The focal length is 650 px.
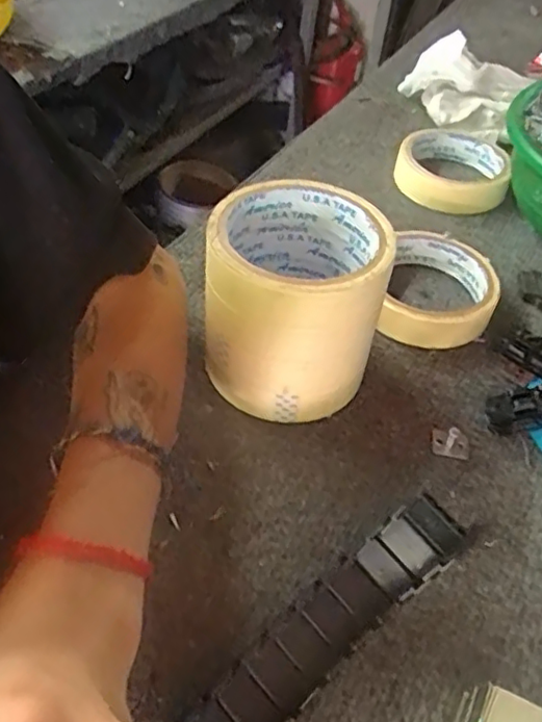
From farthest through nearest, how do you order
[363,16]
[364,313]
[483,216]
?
1. [363,16]
2. [483,216]
3. [364,313]

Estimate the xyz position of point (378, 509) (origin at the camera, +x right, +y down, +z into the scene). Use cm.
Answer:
(5.3, 7.4, 32.2)

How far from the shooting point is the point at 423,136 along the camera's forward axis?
0.55m

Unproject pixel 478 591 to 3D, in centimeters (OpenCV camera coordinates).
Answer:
(9.6, 10.7, 29.9)

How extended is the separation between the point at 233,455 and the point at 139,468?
0.09m

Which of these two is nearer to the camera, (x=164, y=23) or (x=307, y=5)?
(x=164, y=23)

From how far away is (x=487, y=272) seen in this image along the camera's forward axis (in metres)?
0.42

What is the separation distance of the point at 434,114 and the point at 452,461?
1.200ft

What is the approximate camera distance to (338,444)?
349 mm

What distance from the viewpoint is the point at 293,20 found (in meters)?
1.60

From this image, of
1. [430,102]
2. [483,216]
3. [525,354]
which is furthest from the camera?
[430,102]

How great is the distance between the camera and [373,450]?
0.35 m

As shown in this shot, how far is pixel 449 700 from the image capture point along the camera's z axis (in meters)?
0.26

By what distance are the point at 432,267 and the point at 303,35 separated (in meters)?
1.35

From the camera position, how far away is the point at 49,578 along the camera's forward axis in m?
0.20

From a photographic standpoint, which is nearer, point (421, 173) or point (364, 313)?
point (364, 313)

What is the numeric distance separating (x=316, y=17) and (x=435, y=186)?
1274 mm

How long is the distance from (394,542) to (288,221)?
18.0 centimetres

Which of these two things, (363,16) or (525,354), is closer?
(525,354)

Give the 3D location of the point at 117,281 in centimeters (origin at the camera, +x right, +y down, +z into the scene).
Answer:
(-7.5, -3.9, 31.8)

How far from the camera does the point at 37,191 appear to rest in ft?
0.95

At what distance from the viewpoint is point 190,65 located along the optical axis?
1279 mm

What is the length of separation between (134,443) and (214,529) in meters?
0.08
